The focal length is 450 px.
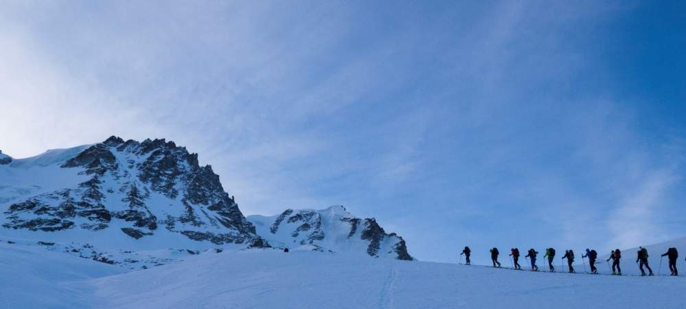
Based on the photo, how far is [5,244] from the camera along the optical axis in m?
29.9

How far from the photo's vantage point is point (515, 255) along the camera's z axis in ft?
84.9

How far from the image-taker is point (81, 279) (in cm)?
2516

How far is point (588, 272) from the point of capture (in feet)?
74.2

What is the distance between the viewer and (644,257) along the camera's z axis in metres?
21.0

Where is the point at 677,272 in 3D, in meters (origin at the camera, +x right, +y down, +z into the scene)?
(15.86, 5.61, 21.11)

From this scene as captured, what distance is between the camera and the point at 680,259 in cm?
2698

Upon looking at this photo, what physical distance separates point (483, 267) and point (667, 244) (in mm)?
18337

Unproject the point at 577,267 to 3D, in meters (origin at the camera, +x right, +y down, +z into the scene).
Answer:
(15.33, 7.36, 29.05)

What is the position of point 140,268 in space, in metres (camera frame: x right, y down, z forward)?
(-34.01, 19.05, 74.69)

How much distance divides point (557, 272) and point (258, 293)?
15533 millimetres

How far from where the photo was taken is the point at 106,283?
23109 millimetres

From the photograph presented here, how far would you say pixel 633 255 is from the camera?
3158cm

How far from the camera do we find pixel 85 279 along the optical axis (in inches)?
992
